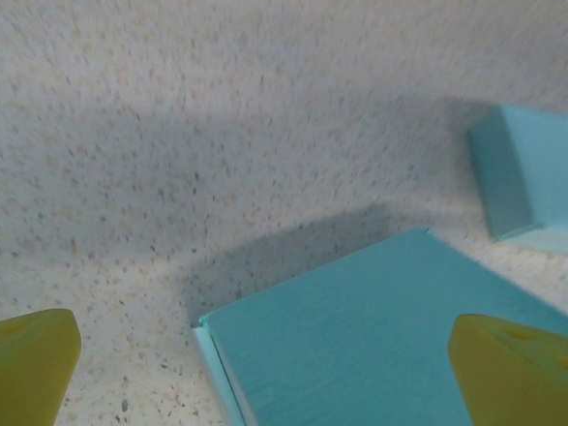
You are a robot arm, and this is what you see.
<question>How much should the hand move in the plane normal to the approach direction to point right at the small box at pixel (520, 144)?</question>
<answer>19.1 cm to the right, 2.2 cm down.</answer>
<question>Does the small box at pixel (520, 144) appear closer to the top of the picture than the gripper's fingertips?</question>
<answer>Yes.</answer>
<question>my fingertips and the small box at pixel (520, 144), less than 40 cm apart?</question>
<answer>Yes.</answer>
